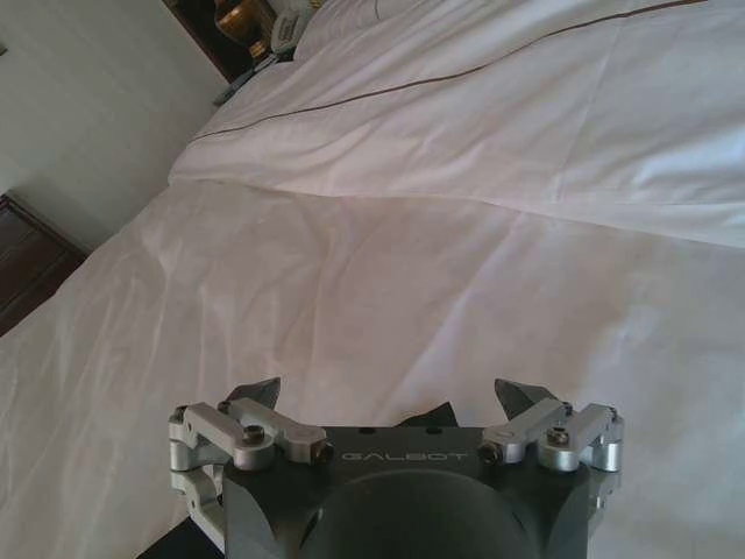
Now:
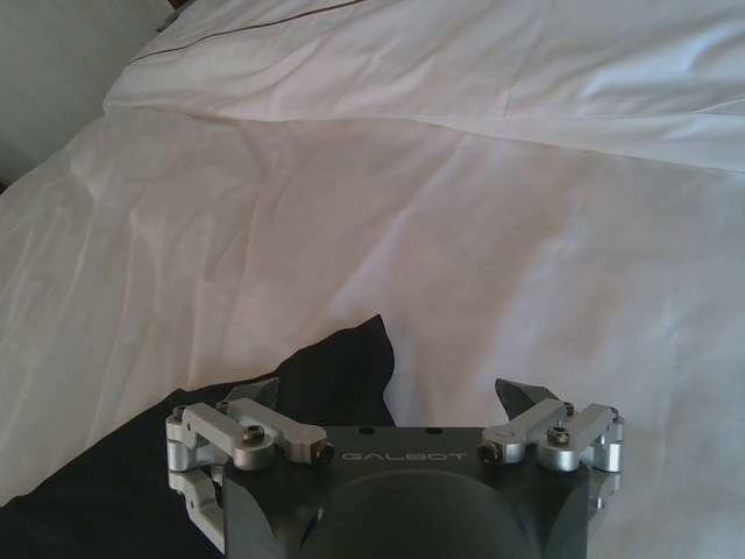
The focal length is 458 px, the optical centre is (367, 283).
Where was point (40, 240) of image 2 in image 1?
[118, 312]
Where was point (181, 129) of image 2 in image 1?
[242, 203]
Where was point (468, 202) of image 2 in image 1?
[528, 284]
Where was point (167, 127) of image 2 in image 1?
[228, 201]
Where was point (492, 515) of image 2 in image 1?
on the gripper
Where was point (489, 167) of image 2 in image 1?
[546, 247]
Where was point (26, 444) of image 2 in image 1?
[117, 518]
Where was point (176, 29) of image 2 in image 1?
[234, 108]
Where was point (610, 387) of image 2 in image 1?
[694, 488]
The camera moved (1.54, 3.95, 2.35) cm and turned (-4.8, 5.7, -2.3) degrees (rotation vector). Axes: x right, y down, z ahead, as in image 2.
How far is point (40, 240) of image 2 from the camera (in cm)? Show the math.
In image 1: (118, 312)
Lens distortion: small
With the camera's turn undone = (118, 312) rotated by (4.8, -5.7, 2.3) degrees = (55, 263)
Disparity in y = 263 - 240 = 23 px
Pixels from centre = 263 - 283 = -20 px
Depth = (focal length * move down - pixels from centre * move ahead) / disparity = (458 * 3.95 - (-20) * 2.35) / 23 = (1809.1 - (-47)) / 23 = 1856.1 / 23 = 80.7 cm
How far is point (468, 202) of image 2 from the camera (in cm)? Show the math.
In image 1: (528, 284)
Lens distortion: small
With the camera's turn undone = (528, 284) rotated by (4.8, -5.7, 2.3) degrees = (479, 251)
Disparity in y = 251 - 202 = 49 px
Pixels from centre = 251 - 283 = -32 px
Depth = (focal length * move down - pixels from centre * move ahead) / disparity = (458 * 3.95 - (-32) * 2.35) / 49 = (1809.1 - (-75.2)) / 49 = 1884.3 / 49 = 38.5 cm
